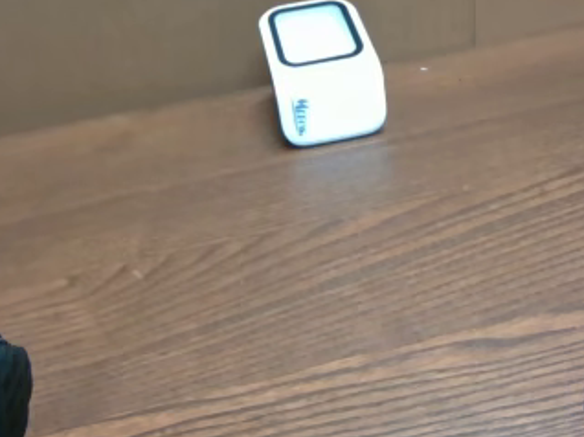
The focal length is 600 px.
### What's the distance to the scanner seen at (x=322, y=72) from the camera position? Tell me briefly.
The camera is 48.7 centimetres from the scanner seen at (x=322, y=72).

### Give me the width of the scanner seen at (x=322, y=72), please. Tell me briefly.
Looks like 9.0 centimetres.

